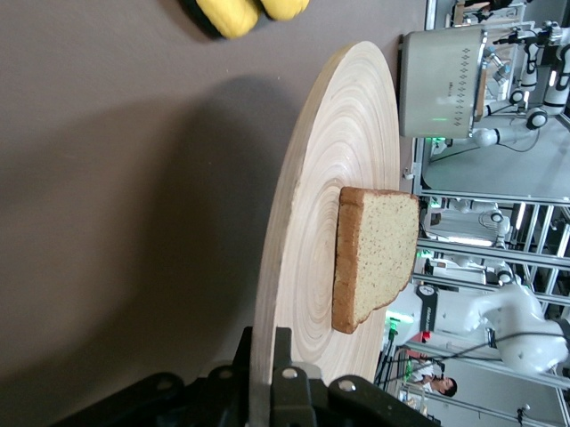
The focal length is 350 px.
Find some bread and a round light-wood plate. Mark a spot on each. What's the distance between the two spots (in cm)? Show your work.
Bread: pixel (378, 220), depth ≈ 27.9 cm
Round light-wood plate: pixel (345, 140), depth ≈ 23.7 cm
Difference in the image plane ≈ 6.5 cm
Depth difference = 27.9 - 23.7 = 4.2 cm
Straight-line distance = √(difference in the image plane² + depth difference²) = √(6.5² + 4.2²) = 7.7 cm
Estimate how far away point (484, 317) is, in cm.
86.8
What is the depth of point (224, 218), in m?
0.228
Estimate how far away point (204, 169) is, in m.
0.204
